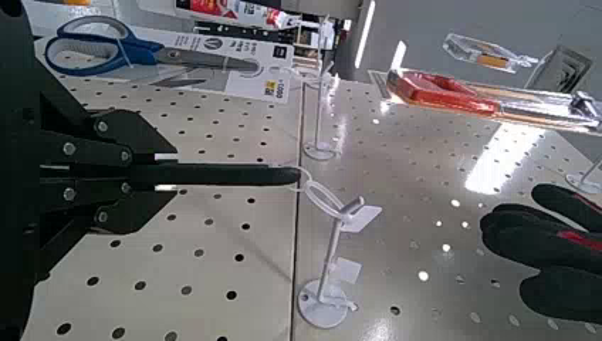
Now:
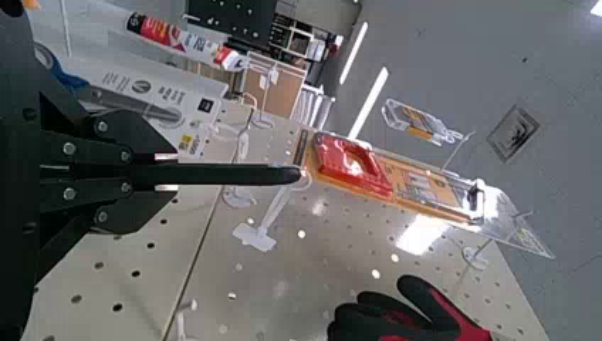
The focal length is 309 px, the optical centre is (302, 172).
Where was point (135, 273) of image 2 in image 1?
[245, 226]
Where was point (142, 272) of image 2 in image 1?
[251, 225]
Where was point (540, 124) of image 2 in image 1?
[592, 61]
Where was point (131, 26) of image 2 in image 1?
[180, 2]
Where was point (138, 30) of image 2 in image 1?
[187, 5]
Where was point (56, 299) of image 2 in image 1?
[180, 254]
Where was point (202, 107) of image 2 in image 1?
[277, 54]
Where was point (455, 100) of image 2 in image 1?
hidden
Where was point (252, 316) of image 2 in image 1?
[373, 254]
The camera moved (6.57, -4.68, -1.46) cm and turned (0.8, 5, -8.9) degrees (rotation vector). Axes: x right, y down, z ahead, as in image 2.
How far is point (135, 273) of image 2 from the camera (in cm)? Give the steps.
Same point in image 1: (245, 226)
Lens distortion: small
Without the rotation = (245, 226) rotated by (-0.8, -5, 8.9) degrees = (208, 220)
Shift in x = 208 − 135 = 73 px
Pixels from centre = 208 − 302 = -94 px
Depth = (focal length × move right − pixels from centre × move ahead) / shift = (309 × 6.57 − (-94) × (-1.46)) / 73 = (2030.13 − 137.24) / 73 = 1892.89 / 73 = 25.9 cm
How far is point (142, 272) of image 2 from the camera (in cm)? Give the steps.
Same point in image 1: (251, 225)
Lens distortion: small
Without the rotation = (251, 225) rotated by (-0.8, -5, 8.9) degrees = (215, 220)
Shift in x = 215 − 142 = 73 px
Pixels from centre = 215 − 302 = -87 px
Depth = (focal length × move right − pixels from centre × move ahead) / shift = (309 × 6.57 − (-87) × (-1.46)) / 73 = (2030.13 − 127.02) / 73 = 1903.11 / 73 = 26.1 cm
